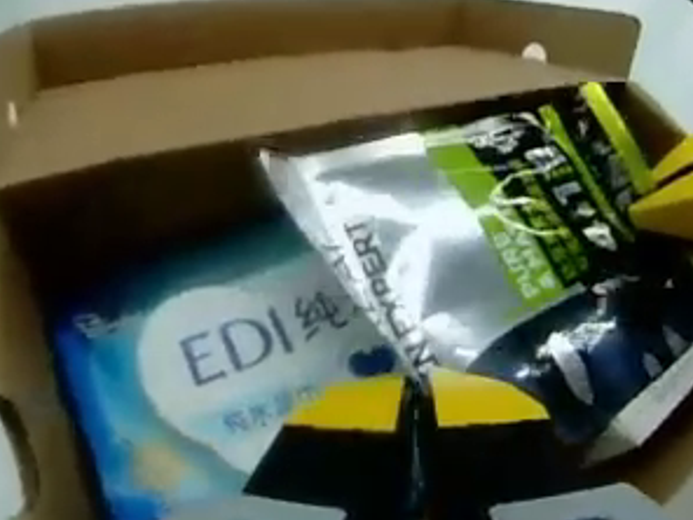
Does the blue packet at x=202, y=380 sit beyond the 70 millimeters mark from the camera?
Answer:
Yes.
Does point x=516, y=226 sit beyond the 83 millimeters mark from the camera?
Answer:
Yes.
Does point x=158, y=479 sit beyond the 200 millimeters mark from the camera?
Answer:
No.
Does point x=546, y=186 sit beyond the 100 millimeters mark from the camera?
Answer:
Yes.
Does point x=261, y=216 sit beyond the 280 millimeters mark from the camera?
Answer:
No.
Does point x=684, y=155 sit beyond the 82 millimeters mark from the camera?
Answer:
Yes.
